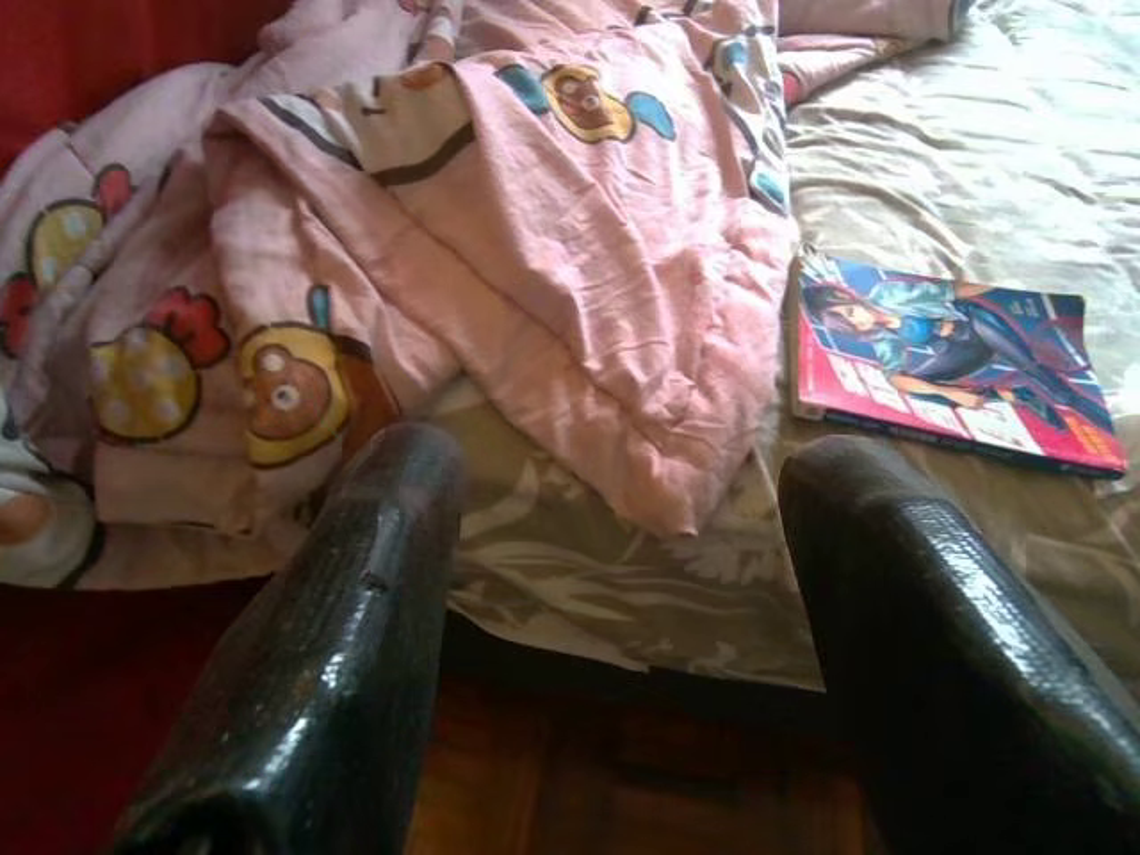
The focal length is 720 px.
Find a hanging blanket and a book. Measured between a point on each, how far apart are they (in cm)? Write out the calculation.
Hanging blanket: at (537, 268), depth ≈ 44.7 cm
Book: at (953, 357), depth ≈ 51.0 cm
Difference in the image plane ≈ 30.0 cm
Depth difference = 51.0 − 44.7 = 6.3 cm
Straight-line distance = √(difference in the image plane² + depth difference²) = √(30.0² + 6.3²) = 30.7 cm
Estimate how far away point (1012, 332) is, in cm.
53.0
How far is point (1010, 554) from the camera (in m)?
0.46
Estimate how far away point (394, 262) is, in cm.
46.1
